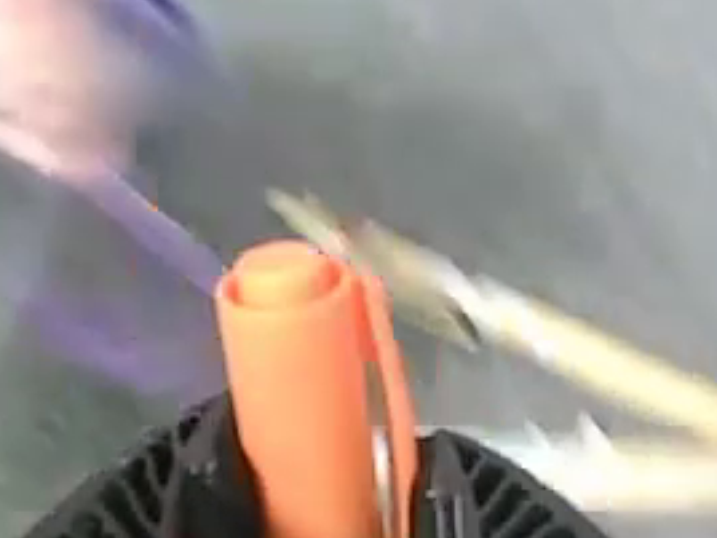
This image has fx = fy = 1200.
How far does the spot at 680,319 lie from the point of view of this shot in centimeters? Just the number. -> 31.6
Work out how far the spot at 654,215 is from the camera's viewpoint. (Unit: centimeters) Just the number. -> 32.6
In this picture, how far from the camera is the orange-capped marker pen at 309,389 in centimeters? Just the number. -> 11.7
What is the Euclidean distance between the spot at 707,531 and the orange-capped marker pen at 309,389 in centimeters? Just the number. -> 21.0
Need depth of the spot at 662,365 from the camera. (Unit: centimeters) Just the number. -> 31.2
